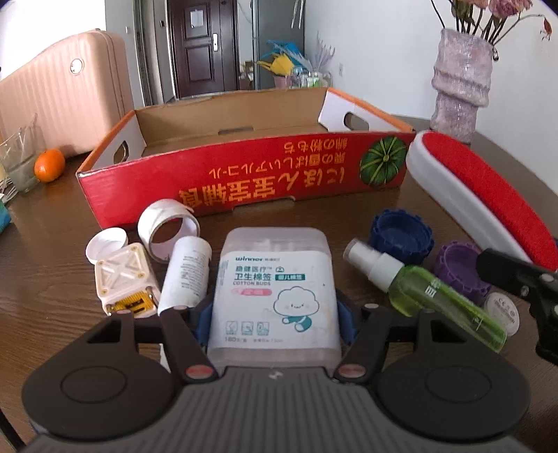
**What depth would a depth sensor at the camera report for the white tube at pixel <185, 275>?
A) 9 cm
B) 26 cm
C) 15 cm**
C) 15 cm

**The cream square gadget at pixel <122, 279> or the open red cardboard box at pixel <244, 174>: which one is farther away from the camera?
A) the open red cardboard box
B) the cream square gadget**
A) the open red cardboard box

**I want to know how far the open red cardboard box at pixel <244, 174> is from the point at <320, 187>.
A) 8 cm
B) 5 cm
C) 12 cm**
A) 8 cm

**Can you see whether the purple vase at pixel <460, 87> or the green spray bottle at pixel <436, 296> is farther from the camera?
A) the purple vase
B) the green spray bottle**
A) the purple vase

